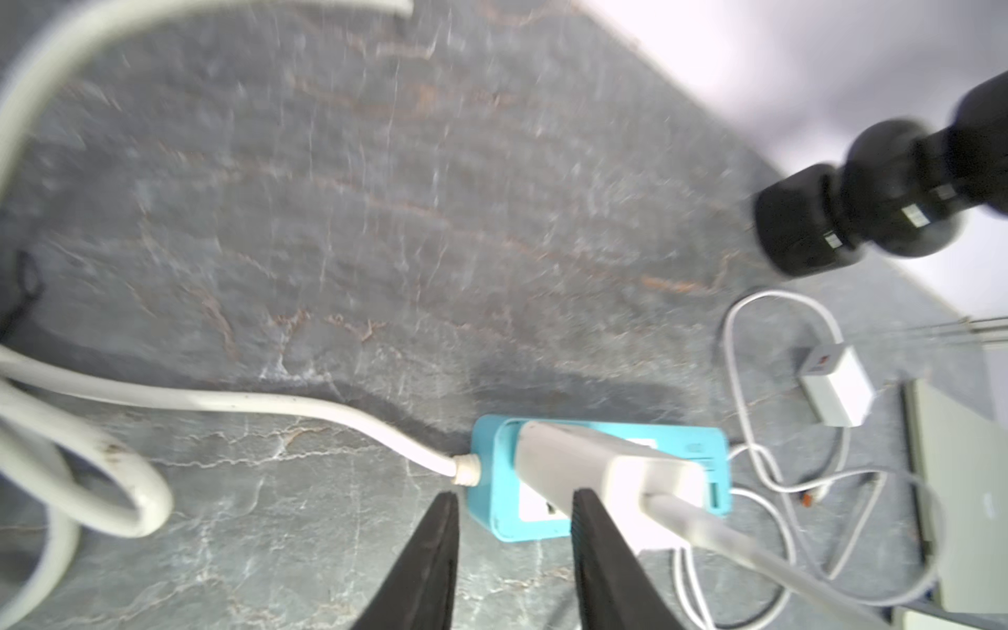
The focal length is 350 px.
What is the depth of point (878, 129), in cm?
27.1
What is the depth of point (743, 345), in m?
0.299
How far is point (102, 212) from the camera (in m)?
0.142
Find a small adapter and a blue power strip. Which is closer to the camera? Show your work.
Small adapter: pixel (831, 375), depth ≈ 30.1 cm
Blue power strip: pixel (495, 500), depth ≈ 15.8 cm
Compare the depths: 15.8 < 30.1
Answer: blue power strip
